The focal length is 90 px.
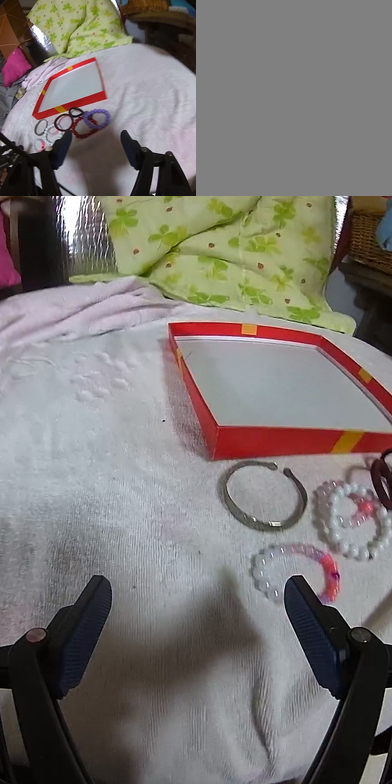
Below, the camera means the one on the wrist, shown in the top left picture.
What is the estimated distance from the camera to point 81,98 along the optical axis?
9.24 inches

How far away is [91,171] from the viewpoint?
13.6 centimetres

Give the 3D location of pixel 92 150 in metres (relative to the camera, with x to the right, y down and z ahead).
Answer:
(-0.010, 0.104, 0.164)

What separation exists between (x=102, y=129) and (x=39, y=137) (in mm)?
204

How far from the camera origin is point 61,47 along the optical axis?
80.8cm

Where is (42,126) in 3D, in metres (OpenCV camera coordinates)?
(-0.181, 0.091, 0.254)

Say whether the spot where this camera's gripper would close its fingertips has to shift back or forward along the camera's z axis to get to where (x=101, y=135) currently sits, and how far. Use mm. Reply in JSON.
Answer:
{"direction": "forward", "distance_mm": 52}

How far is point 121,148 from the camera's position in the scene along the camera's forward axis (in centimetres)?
15.2

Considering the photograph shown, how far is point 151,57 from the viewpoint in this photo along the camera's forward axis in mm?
360

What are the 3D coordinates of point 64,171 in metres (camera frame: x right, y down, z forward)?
(-0.071, 0.157, 0.145)

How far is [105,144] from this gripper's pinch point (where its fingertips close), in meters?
0.06

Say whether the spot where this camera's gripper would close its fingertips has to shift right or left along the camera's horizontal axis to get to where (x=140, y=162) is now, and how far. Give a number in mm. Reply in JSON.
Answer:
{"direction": "right", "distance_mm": 40}

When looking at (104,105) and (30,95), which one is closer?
(104,105)

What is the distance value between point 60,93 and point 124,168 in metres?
0.32

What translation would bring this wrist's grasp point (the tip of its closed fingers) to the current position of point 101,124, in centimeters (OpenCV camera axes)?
(1.1, 1.0, 7.1)

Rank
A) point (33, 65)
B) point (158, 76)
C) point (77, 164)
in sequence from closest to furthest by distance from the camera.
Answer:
point (77, 164) → point (158, 76) → point (33, 65)

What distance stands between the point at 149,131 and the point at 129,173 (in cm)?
8.9

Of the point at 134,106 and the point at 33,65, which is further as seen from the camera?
the point at 33,65

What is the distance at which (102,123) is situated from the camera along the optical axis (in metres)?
0.20

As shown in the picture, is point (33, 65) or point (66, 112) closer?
point (66, 112)

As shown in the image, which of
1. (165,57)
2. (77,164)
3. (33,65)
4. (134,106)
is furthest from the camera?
(33,65)

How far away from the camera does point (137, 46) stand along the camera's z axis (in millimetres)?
505

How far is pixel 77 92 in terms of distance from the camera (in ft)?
0.99

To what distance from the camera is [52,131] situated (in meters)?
0.23

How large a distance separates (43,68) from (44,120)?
521mm

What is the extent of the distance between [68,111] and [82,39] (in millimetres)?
758

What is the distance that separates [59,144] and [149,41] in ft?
3.87
